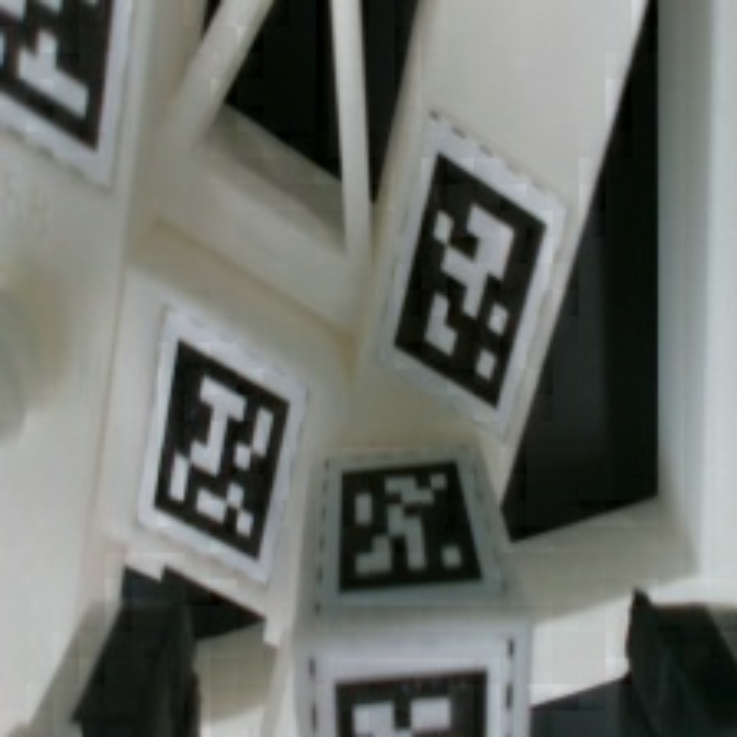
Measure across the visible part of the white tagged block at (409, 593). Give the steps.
Actual size ~ 2.5 cm
Edges: (304, 593), (518, 593)
Size in the image = 518 - 304 = 214 px
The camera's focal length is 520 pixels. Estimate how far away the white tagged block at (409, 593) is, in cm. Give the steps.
Distance = focal length * actual size / size in the image = 520 * 2.5 / 214 = 6.1 cm
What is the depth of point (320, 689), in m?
0.058
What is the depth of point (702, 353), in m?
0.171
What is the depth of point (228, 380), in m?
0.090
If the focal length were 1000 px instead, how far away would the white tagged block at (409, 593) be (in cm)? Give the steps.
Distance = focal length * actual size / size in the image = 1000 * 2.5 / 214 = 11.7 cm
